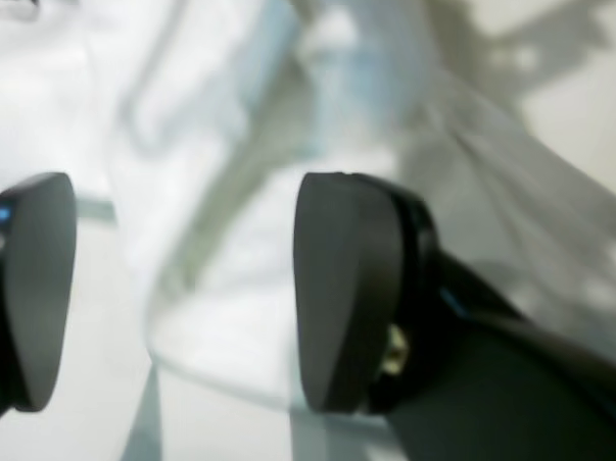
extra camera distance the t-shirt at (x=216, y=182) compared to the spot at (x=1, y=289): 113 millimeters
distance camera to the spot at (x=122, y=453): 181 millimeters
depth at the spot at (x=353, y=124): 202 millimeters
